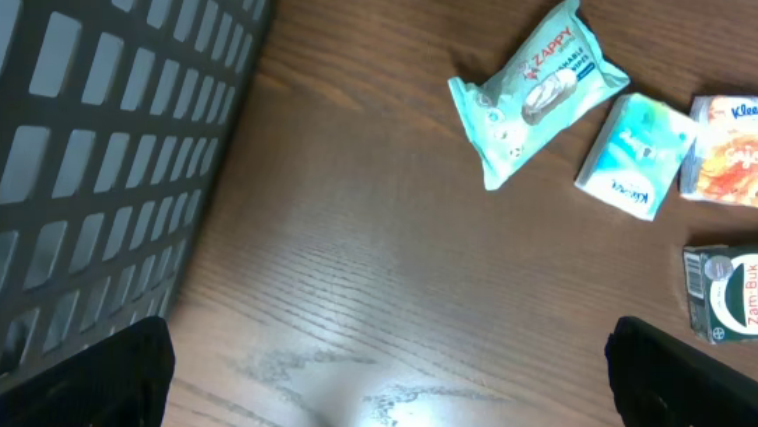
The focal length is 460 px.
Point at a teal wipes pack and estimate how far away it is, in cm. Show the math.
Position in the image: (557, 79)
Edges: (469, 137), (599, 47)
Span in pixels = √((599 − 469)² + (137 − 47)²) = 158 px
Physical span ≈ 10.3 cm
Depth = focal length × physical span / span in pixels = 460 × 10.3 / 158 = 30.0 cm
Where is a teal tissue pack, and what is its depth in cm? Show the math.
Position in the image: (648, 135)
Edges: (611, 205), (663, 104)
Span in pixels = √((663 − 611)² + (205 − 104)²) = 114 px
Physical span ≈ 7.5 cm
Depth = focal length × physical span / span in pixels = 460 × 7.5 / 114 = 30.3 cm
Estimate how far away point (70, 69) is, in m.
0.150
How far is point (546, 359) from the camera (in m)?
0.341
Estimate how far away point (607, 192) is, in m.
0.305
